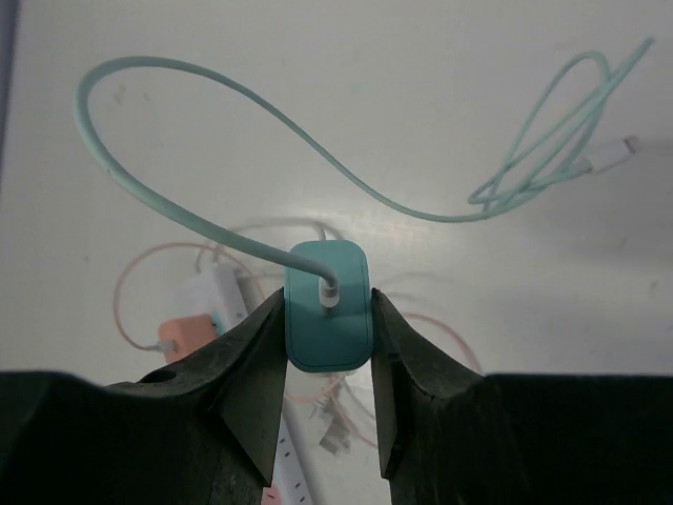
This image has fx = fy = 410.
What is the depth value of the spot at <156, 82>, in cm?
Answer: 50.6
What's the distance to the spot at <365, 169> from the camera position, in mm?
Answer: 388
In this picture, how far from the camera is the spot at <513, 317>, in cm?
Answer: 33.0
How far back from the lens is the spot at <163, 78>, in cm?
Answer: 50.1
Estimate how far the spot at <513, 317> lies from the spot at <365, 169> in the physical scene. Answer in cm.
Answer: 18.3
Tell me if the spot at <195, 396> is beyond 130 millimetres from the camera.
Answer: no
